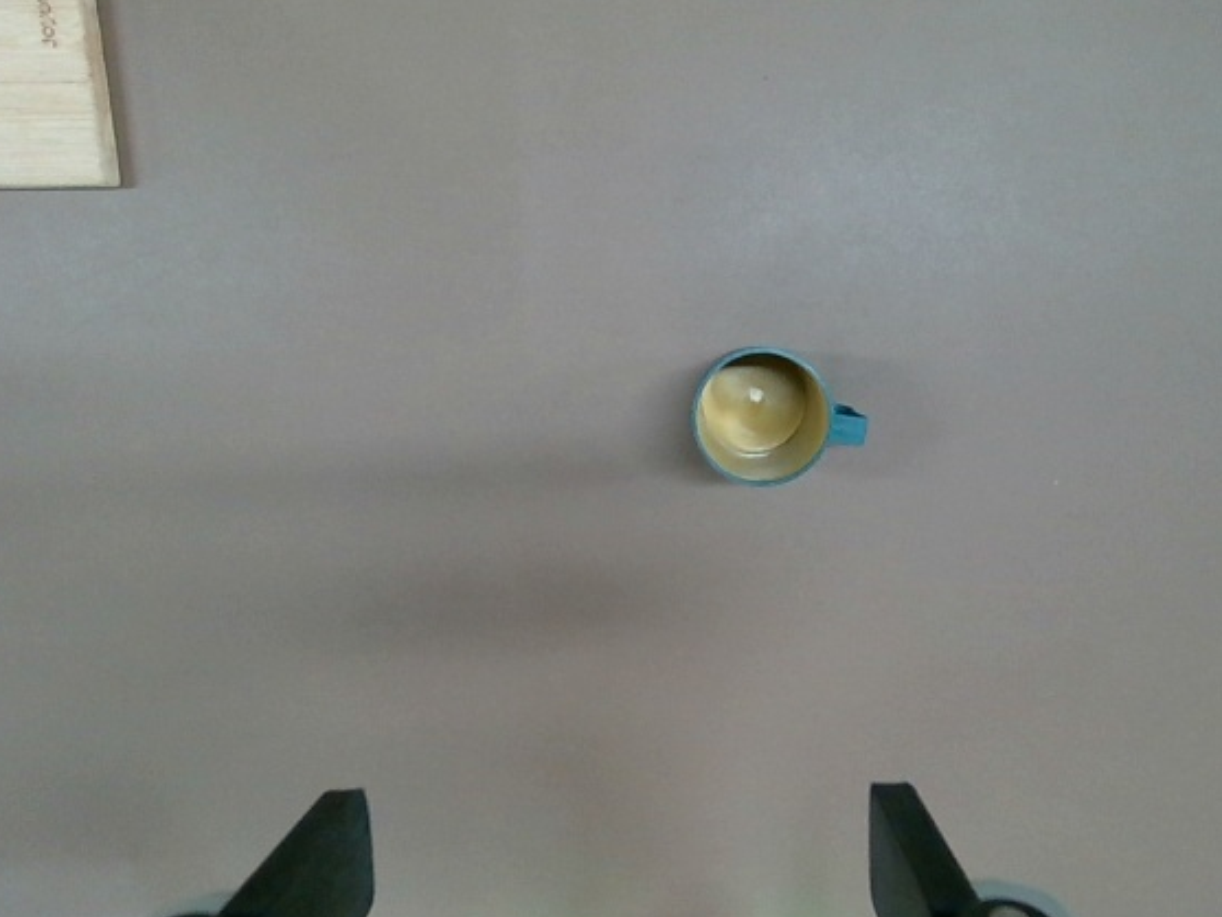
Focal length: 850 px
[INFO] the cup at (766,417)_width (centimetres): 9.7
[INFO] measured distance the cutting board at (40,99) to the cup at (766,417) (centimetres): 53.5
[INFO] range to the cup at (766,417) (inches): 23.1
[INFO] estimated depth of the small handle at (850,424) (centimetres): 55.5
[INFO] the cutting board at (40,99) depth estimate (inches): 22.3
